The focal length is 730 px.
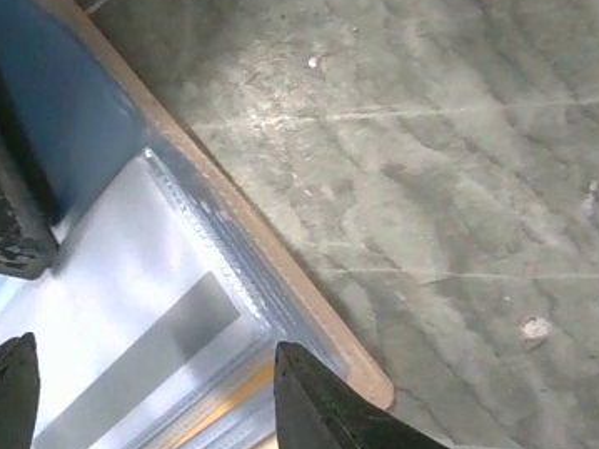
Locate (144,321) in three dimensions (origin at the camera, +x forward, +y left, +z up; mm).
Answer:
(178, 39, -24)

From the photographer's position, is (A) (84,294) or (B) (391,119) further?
(A) (84,294)

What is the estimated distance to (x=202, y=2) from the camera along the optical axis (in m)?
0.176

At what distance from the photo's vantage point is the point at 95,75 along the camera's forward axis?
18.5 centimetres

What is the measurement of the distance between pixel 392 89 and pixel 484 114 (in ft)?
0.065

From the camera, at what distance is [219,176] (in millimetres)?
183

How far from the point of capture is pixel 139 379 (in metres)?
0.179

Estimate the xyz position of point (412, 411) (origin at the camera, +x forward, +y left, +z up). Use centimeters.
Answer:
(17.4, -2.6, -4.4)

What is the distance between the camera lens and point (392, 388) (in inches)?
6.89

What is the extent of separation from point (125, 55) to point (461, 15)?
0.083 metres

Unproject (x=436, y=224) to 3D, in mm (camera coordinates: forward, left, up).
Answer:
(165, -29, 0)

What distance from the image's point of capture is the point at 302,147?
0.568ft

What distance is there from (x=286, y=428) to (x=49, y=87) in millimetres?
115

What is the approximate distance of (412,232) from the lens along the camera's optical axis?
0.548 feet

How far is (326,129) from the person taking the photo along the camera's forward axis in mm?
170

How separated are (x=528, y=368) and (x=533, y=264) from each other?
0.023 m

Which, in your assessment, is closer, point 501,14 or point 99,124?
point 501,14

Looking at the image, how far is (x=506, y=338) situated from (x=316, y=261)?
0.148 ft

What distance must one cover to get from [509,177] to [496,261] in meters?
0.018

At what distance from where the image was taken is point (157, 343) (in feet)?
0.580

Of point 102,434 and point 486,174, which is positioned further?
point 102,434
